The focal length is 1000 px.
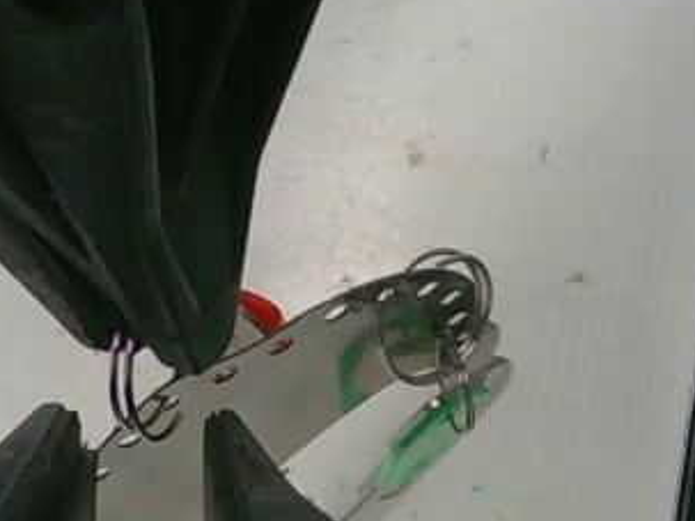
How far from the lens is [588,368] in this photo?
31.2cm

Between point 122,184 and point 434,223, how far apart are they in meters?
0.26

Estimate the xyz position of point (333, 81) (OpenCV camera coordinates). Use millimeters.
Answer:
(-7, -67, 380)

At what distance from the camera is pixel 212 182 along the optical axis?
0.12m

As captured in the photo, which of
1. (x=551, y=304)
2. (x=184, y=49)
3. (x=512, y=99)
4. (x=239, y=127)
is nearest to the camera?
(x=184, y=49)

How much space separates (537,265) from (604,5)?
0.12m

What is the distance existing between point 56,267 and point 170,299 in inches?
0.55

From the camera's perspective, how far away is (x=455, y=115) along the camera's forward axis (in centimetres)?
36.8

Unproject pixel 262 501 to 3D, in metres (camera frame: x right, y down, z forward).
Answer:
(-0.009, 0.025, 0.101)

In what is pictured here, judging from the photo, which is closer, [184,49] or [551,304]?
[184,49]

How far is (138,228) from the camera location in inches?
3.91

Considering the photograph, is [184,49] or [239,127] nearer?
[184,49]

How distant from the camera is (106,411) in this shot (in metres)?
0.31

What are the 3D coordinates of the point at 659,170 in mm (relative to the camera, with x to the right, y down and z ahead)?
(100, -29, 351)

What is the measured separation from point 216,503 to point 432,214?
0.24 metres

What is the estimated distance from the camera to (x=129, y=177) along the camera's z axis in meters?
0.09

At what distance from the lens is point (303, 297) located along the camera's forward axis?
1.081 feet

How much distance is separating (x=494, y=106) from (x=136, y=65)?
0.996 ft

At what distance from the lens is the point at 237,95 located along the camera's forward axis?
4.70 inches

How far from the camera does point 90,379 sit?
0.32 meters

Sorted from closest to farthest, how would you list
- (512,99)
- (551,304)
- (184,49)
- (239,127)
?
(184,49) → (239,127) → (551,304) → (512,99)

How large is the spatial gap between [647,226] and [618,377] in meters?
0.06
